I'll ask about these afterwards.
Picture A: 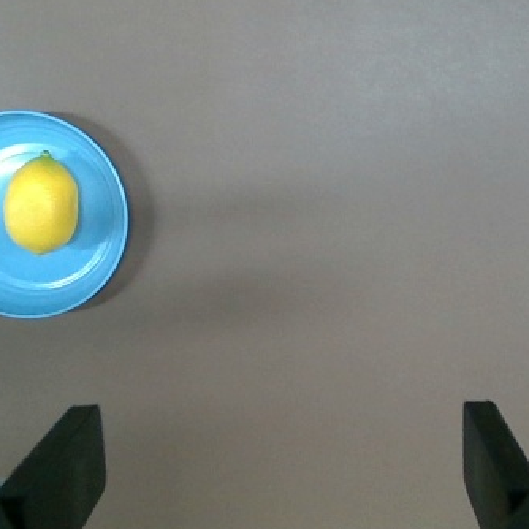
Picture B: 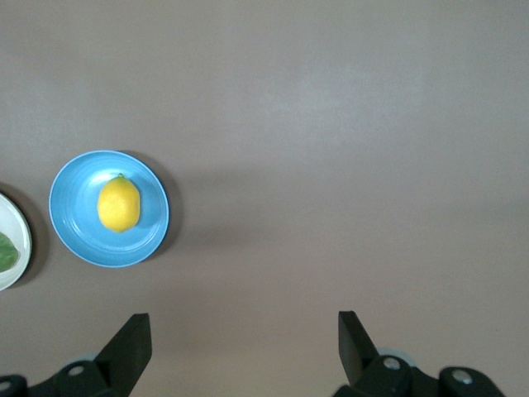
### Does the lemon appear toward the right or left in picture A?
left

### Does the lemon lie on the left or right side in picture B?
left

